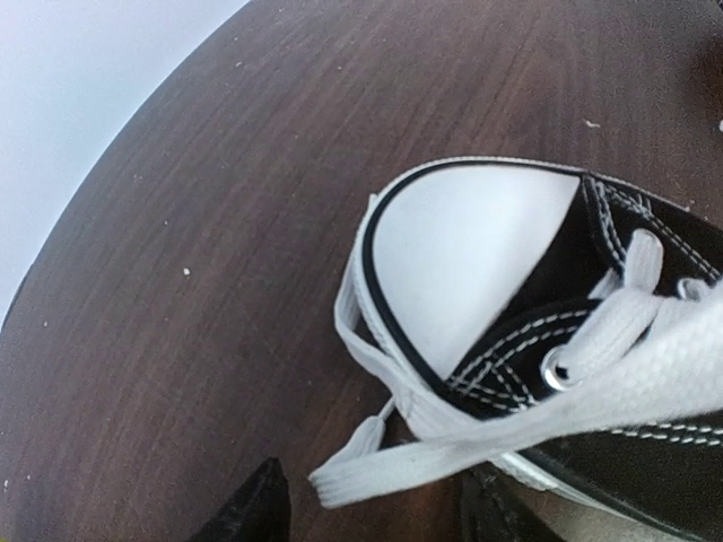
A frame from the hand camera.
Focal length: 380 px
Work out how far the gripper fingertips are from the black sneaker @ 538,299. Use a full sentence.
The black sneaker @ 538,299 sits 6.3 cm from the gripper's fingertips.
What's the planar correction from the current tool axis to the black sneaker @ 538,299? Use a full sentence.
Aligning the claw with the black sneaker @ 538,299 in the gripper's own frame takes 3.5 cm right and 5.1 cm up.
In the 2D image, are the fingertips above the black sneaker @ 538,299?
No.
